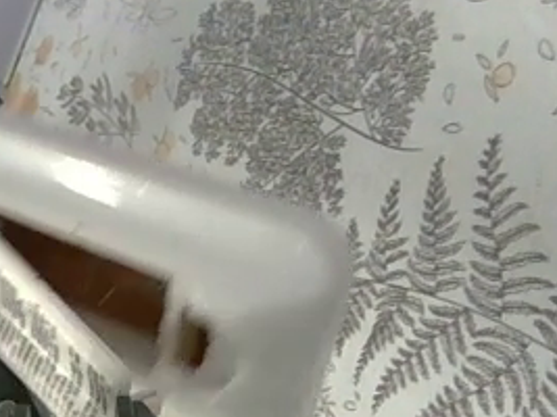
The camera depth at the surface at (426, 226) is 305 mm.
In camera coordinates, the surface at (276, 119) has a depth of 374 mm.
The direct distance between the surface at (386, 167) and the surface at (67, 320) works out to 181 mm.
The surface at (322, 345) sits 156 mm from the camera.
Relative to the camera, the surface at (67, 320) sits at a depth of 162 mm.
Along the camera's viewing axis, the surface at (386, 167) is 324 mm out.
